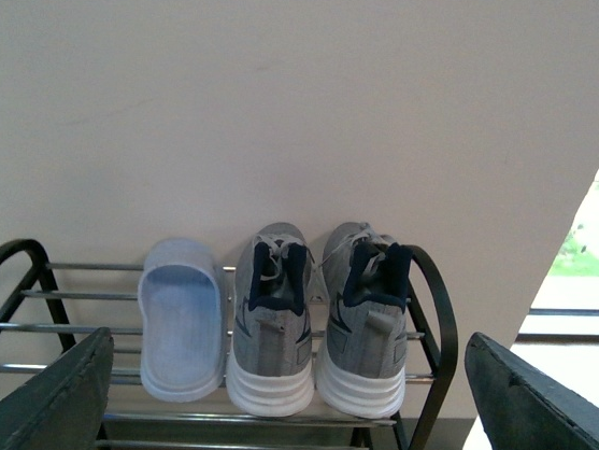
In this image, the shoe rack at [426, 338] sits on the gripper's right.
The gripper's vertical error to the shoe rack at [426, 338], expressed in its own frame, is 23.2cm down.
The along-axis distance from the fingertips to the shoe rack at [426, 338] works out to 25.9cm.
